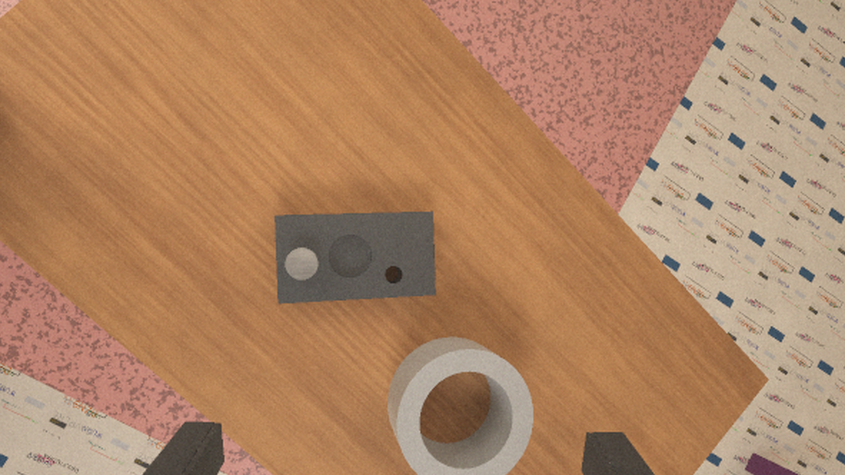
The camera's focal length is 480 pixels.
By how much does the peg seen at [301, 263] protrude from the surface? 0.4 in
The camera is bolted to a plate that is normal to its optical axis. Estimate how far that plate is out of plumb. 77°
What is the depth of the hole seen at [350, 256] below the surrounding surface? 0.2 in
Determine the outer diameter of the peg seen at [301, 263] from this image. 1.0 in
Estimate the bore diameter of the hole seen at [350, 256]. 1.4 in
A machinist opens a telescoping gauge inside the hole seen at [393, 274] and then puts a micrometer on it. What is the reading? 0.6 in
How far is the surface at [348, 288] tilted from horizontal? 0°
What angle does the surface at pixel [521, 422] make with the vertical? 90°
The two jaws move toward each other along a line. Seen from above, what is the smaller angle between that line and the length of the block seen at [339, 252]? 3°
